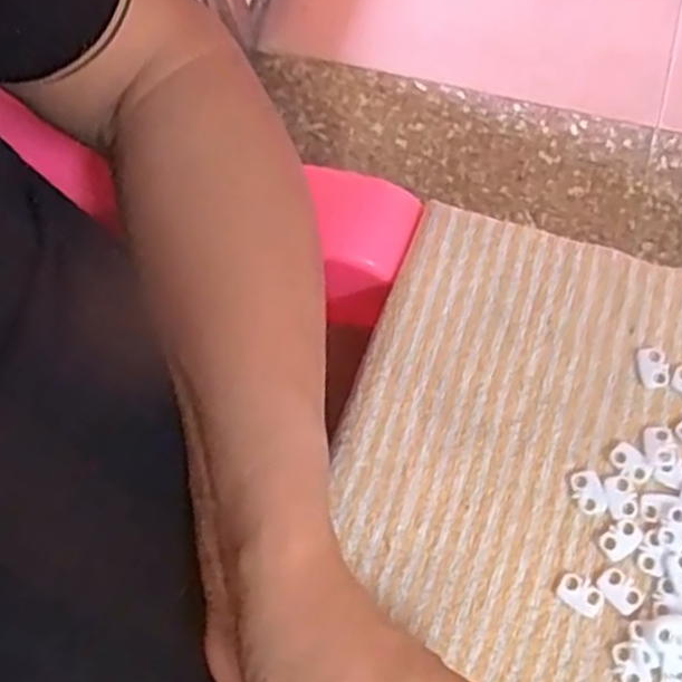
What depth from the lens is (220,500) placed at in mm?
285

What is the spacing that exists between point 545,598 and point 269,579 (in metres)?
0.127

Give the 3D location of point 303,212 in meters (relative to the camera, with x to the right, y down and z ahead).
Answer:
(-0.015, -0.052, 0.331)

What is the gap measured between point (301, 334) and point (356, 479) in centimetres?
7.4

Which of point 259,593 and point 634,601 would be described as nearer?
point 259,593

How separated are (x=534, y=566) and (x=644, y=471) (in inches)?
2.45

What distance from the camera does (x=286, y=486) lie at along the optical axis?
273 millimetres

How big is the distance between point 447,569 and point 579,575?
0.054 metres

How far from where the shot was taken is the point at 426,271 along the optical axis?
375 mm

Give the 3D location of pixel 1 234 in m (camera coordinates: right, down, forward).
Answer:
(-0.123, -0.038, 0.302)

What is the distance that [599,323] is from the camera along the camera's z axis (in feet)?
1.182

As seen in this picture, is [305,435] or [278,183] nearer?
[305,435]

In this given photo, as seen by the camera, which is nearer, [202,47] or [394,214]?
[202,47]

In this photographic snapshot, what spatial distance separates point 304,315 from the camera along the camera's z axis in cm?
31.1

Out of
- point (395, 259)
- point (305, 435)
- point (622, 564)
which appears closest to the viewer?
point (305, 435)

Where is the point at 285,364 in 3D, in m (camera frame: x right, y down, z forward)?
(-0.020, 0.009, 0.297)

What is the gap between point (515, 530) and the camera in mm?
329

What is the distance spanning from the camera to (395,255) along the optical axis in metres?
0.383

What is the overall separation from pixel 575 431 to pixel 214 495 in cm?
15.7

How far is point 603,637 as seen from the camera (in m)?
0.310

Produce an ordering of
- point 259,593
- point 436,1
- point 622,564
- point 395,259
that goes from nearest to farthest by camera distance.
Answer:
point 259,593 → point 622,564 → point 395,259 → point 436,1

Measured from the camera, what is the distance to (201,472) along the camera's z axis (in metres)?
0.297
